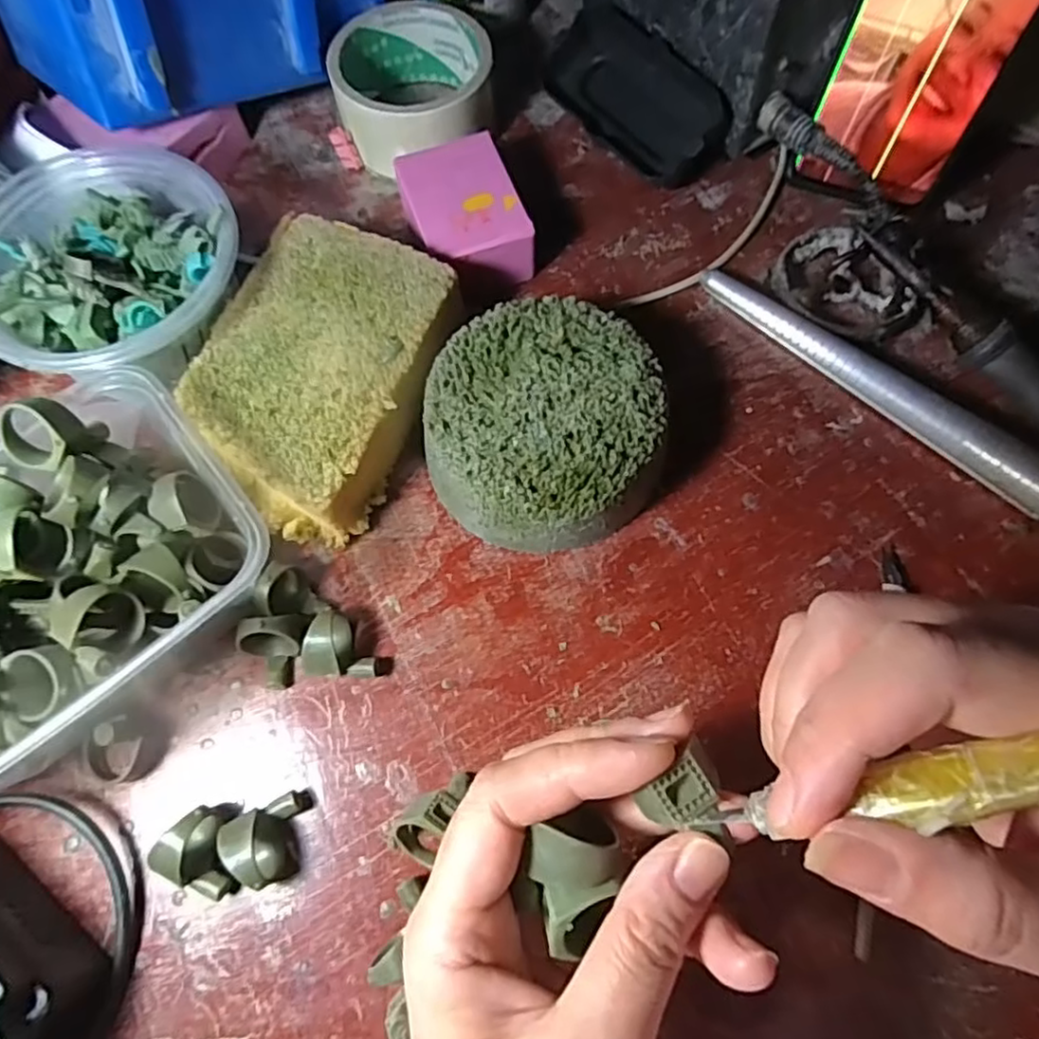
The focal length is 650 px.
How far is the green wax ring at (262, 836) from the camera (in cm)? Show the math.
Opposite edges: (293, 793), (239, 885)
Real size ≈ 4.0 cm
Size in the image = √((293 − 239)² + (885 − 793)²) = 107 px
Depth = focal length × real size ÷ size in the image = 650 × 4.0 ÷ 107 = 24.3 cm
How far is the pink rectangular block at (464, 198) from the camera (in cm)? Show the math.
Opposite edges: (446, 143), (513, 284)
Real size ≈ 8.0 cm
Size in the image = √((513 − 446)² + (284 − 143)²) = 156 px
Depth = focal length × real size ÷ size in the image = 650 × 8.0 ÷ 156 = 33.3 cm
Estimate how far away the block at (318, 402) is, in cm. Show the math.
Opposite edges: (398, 240), (276, 534)
Real size ≈ 14.6 cm
Size in the image = √((398 − 276)² + (534 − 240)²) = 318 px
Depth = focal length × real size ÷ size in the image = 650 × 14.6 ÷ 318 = 29.8 cm
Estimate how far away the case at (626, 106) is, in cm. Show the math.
Opposite edges: (566, 32), (720, 153)
Real size ≈ 10.8 cm
Size in the image = √((720 − 566)² + (153 − 32)²) = 196 px
Depth = focal length × real size ÷ size in the image = 650 × 10.8 ÷ 196 = 35.8 cm
